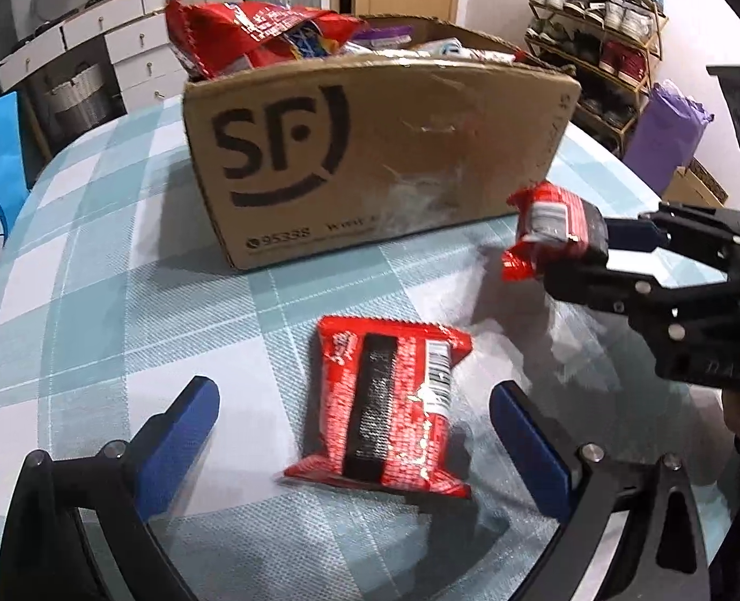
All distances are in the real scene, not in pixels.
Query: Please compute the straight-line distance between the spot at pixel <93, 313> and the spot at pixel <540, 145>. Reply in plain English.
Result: Estimated: 36 cm.
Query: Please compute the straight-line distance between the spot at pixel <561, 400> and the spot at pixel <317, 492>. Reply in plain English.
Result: Estimated: 14 cm.
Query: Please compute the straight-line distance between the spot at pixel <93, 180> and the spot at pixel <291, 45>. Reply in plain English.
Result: Estimated: 34 cm.
